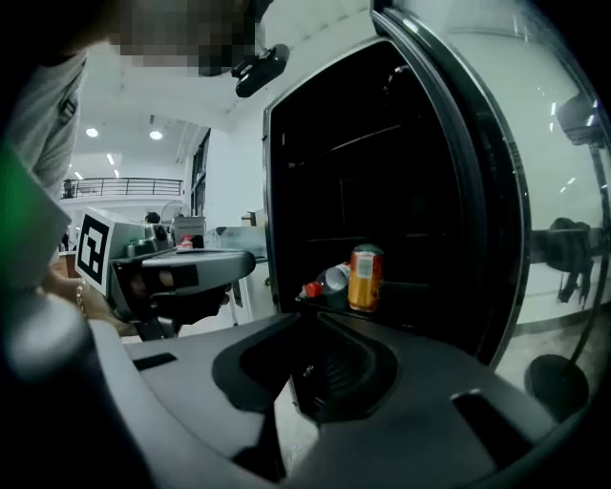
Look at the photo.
1. what depth is the surface at <246, 173> at
Report lengths in m.
1.62
2. what depth is the surface at <299, 165> at
Report lengths in m.
0.37
3. what depth is the surface at <227, 199> at
Report lengths in m.
2.01
4. what depth is the surface at <221, 217> at
Report lengths in m.
2.23
